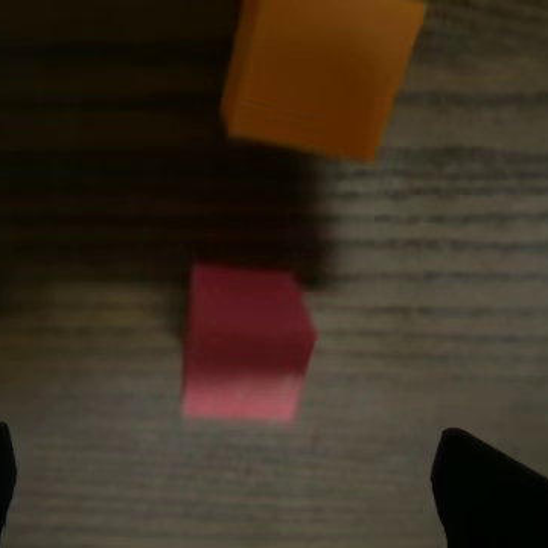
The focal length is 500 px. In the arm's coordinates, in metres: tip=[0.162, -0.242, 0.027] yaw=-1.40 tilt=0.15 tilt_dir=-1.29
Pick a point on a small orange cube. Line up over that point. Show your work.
Small orange cube: pixel (320, 69)
Going straight down, the gripper lands at: (214, 418)
Error right in the image ≈ 0.018 m
Error up in the image ≈ 0.069 m
Image right, in the arm's axes = (cos(yaw), sin(yaw)) = (cos(-1.40), sin(-1.40)) = (0.170, -0.985)
Image up, in the arm's axes = (-sin(yaw), cos(yaw)) = (0.985, 0.170)
Move = error right × image right + error up × image up = 0.018 × (0.170, -0.985) + 0.069 × (0.985, 0.170) = (0.071, -0.006) m
New position = tip + move = (0.162, -0.242) + (0.071, -0.006) = (0.233, -0.248) m
Distance to move = √(0.071² + (-0.006)²) = 0.071 m
Lined up to begin with (within 0.02 m)? 0.071 ≥ 0.02, so no
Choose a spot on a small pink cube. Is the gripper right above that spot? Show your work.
Small pink cube: pixel (248, 343)
Going straight down, the gripper lands at: (214, 418)
Error right in the image ≈ 0.007 m
Error up in the image ≈ 0.018 m
Image right, in the arm's axes = (cos(yaw), sin(yaw)) = (cos(-1.40), sin(-1.40)) = (0.170, -0.985)
Image up, in the arm's axes = (-sin(yaw), cos(yaw)) = (0.985, 0.170)
Move = error right × image right + error up × image up = 0.007 × (0.170, -0.985) + 0.018 × (0.985, 0.170) = (0.019, -0.004) m
New position = tip + move = (0.162, -0.242) + (0.019, -0.004) = (0.181, -0.246) m
Distance to move = √(0.019² + (-0.004)²) = 0.019 m
Lined up (within 0.02 m)? 0.019 < 0.02, so yes
